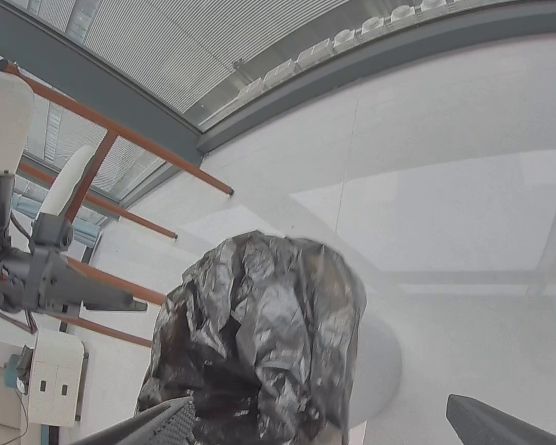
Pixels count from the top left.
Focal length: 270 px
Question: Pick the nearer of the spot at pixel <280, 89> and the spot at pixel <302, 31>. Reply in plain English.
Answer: Of the spot at pixel <280, 89> and the spot at pixel <302, 31>, nearest the camera position is the spot at pixel <302, 31>.

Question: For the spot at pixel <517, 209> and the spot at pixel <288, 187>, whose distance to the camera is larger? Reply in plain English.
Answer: Between the spot at pixel <517, 209> and the spot at pixel <288, 187>, the greater distance from the camera belongs to the spot at pixel <288, 187>.

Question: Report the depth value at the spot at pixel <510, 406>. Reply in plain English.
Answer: The distance between the lens and the spot at pixel <510, 406> is 19.4 centimeters.

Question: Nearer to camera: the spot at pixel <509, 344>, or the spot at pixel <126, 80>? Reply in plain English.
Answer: When the spot at pixel <509, 344> and the spot at pixel <126, 80> are compared by distance to the camera, the closer is the spot at pixel <509, 344>.

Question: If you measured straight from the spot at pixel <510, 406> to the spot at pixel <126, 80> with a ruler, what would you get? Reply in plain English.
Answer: The 3D distance between the spot at pixel <510, 406> and the spot at pixel <126, 80> comes to 141.8 centimeters.

